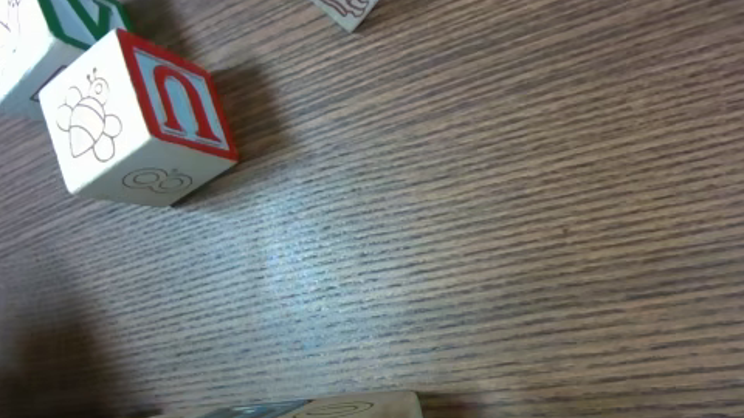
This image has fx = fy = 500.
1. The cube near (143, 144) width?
41 mm
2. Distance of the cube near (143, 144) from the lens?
114 mm
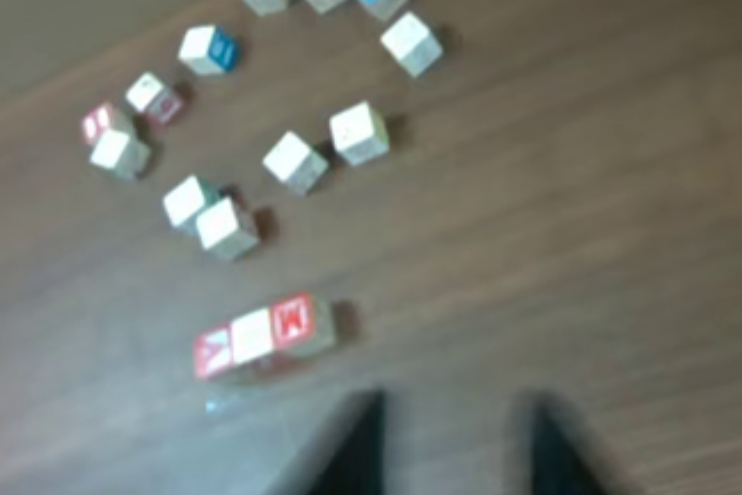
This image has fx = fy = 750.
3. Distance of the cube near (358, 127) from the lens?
533 mm
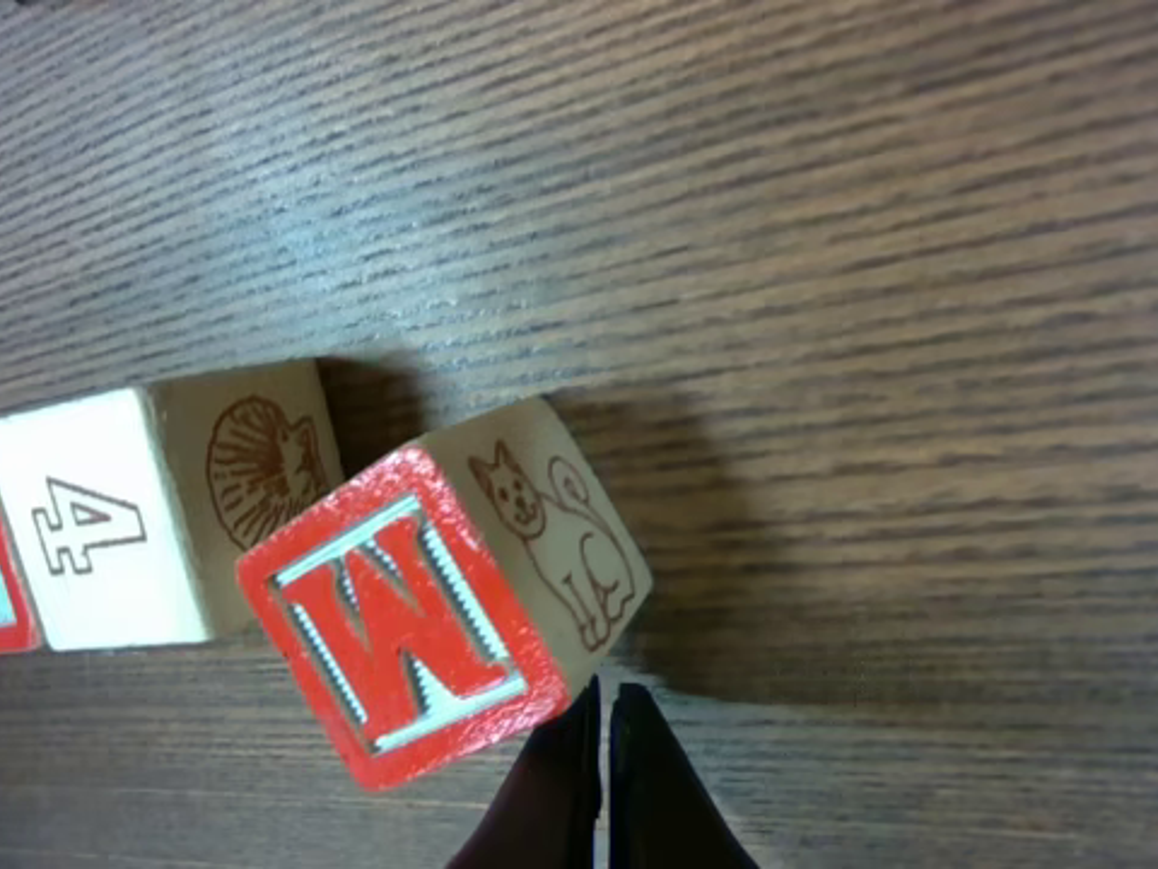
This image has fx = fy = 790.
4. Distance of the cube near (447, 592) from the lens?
77 mm
